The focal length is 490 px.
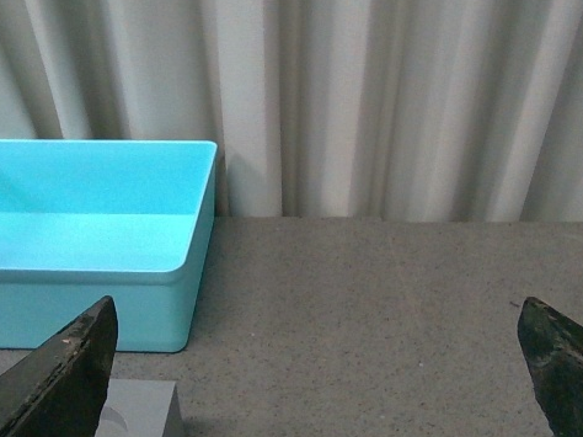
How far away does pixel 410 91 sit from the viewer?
58.2 cm

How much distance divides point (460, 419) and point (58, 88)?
1.696 ft

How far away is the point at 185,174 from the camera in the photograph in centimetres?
58.8

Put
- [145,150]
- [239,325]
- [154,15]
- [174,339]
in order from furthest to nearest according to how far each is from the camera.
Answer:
1. [145,150]
2. [154,15]
3. [239,325]
4. [174,339]

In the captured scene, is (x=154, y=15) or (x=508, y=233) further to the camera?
(x=508, y=233)

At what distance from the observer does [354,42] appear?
518mm

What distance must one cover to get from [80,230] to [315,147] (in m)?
0.304

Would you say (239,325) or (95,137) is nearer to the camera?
(239,325)

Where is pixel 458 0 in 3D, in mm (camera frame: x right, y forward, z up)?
(173, 507, 227)

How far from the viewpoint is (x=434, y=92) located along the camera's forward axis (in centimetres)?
56.4

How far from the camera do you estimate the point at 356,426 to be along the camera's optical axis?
1.252 ft

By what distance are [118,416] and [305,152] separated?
15.75 inches

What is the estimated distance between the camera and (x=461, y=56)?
0.530 m

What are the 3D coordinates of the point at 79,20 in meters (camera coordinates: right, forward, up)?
(-0.240, 0.531, 0.224)

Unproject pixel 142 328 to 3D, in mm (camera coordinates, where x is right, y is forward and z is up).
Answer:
(-126, 410, -92)

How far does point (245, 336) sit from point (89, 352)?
0.380m

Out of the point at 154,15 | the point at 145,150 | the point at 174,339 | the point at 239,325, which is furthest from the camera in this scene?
the point at 145,150

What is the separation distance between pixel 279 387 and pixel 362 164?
299mm

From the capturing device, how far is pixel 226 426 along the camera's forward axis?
1.237 ft

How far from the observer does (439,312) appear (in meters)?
0.490

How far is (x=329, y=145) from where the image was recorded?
0.592 m

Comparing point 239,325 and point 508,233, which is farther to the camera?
point 508,233

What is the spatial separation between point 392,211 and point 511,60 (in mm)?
230
